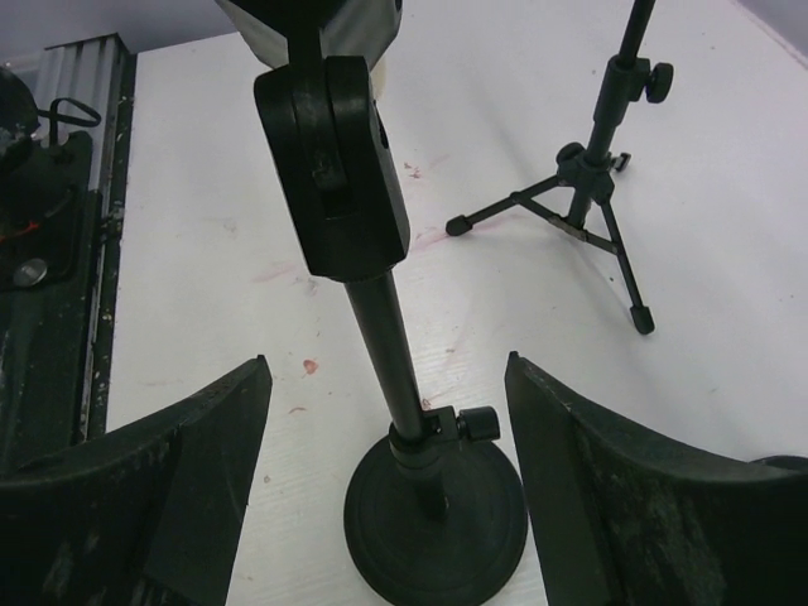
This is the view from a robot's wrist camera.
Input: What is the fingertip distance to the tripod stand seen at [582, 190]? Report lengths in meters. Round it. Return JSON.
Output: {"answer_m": 0.27}
